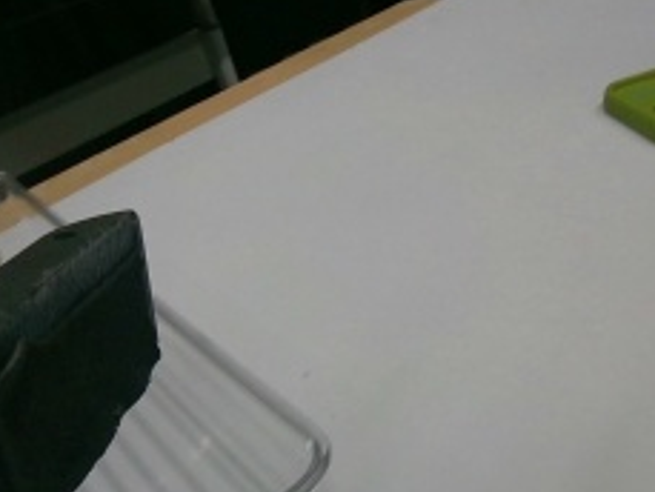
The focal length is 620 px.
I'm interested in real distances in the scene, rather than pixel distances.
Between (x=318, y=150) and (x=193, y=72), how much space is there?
1.643m

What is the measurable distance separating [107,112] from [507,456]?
1.829 m

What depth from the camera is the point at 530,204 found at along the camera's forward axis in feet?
1.042

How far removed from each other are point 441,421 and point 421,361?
3.2cm

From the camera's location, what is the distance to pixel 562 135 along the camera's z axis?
36.8 centimetres

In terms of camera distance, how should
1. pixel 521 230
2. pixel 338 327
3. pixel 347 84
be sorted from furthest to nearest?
pixel 347 84, pixel 521 230, pixel 338 327

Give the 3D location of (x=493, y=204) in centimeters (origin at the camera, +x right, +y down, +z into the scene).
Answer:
(8.9, -2.2, 32.6)

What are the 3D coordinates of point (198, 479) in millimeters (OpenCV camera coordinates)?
(-46, 84, 227)

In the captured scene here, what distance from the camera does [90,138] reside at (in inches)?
72.05

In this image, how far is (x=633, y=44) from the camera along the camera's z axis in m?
0.450

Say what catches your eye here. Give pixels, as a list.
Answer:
- long clear plastic tray [215,487]

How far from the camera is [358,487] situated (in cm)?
20.9

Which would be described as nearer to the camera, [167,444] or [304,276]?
[167,444]

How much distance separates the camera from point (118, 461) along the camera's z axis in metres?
0.241

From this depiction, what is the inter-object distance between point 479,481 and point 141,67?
1847 mm

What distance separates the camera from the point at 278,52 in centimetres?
260.3

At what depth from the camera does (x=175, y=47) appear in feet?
6.212

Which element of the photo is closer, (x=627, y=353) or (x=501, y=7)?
(x=627, y=353)
